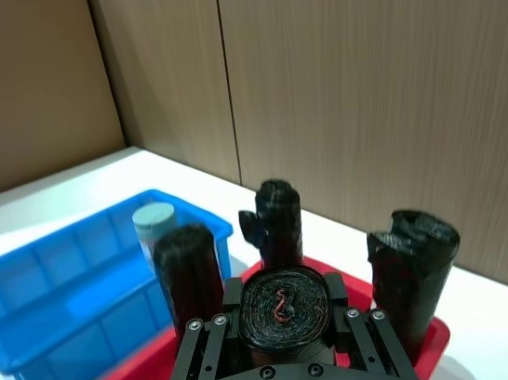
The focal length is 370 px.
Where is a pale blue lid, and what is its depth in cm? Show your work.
Position in the image: (153, 220)
Edge pixels: (135, 227), (174, 215)
Span in the image = √((174 - 135)² + (227 - 215)²) = 41 px
Physical span ≈ 4.6 cm
Depth = focal length · physical span / span in the image = 370 · 4.6 / 41 = 41.5 cm
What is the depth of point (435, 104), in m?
0.387
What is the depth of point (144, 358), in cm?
27.2
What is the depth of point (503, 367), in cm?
32.0
